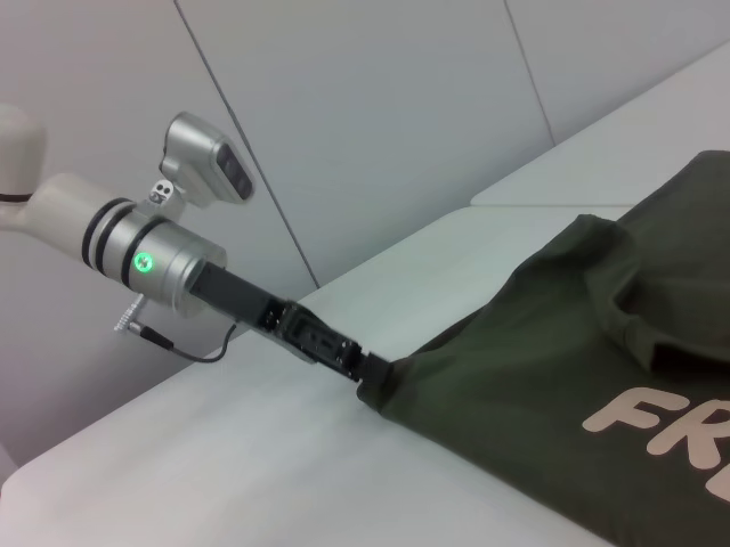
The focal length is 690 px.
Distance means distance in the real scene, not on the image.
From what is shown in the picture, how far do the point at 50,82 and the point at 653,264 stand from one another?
2.019 feet

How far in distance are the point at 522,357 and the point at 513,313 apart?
0.057m

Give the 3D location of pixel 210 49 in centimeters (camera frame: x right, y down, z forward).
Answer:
(-18.3, -25.5, 78.7)

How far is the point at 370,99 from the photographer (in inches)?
34.31

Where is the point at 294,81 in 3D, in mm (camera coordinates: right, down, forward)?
(-92, -232, 830)

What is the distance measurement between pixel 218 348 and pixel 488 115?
18.62 inches

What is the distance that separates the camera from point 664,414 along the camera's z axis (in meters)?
0.345

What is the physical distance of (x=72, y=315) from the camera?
0.766m

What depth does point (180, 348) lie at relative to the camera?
32.22 inches

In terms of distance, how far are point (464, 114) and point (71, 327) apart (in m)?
0.555

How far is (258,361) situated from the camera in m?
0.682

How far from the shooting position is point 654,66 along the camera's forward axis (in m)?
1.036

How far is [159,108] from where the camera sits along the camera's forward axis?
2.539ft

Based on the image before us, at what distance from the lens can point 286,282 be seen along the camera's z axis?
0.860 m

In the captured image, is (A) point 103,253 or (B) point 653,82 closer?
(A) point 103,253

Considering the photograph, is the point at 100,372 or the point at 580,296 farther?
the point at 100,372

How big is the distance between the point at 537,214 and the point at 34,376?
570 millimetres

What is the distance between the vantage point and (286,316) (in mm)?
446

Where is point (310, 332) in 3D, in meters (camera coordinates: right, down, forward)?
(-0.040, 0.038, 0.454)

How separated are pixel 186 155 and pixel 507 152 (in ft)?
1.898

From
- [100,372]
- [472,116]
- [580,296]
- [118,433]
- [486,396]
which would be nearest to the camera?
[486,396]

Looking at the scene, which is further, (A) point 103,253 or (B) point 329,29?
(B) point 329,29

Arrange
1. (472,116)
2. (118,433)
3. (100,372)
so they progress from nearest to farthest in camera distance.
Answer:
(118,433) → (100,372) → (472,116)
